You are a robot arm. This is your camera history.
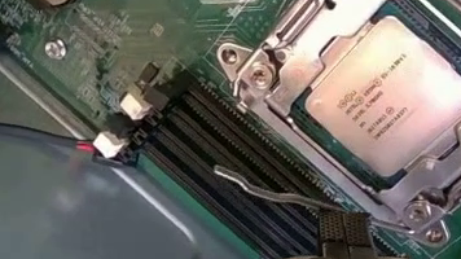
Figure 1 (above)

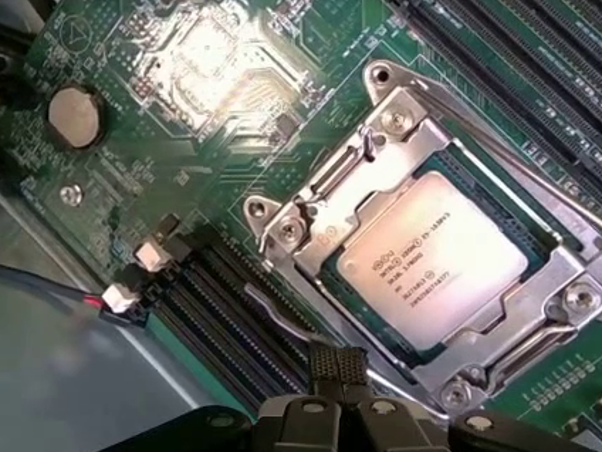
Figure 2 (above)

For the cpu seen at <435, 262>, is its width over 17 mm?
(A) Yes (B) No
(A) Yes
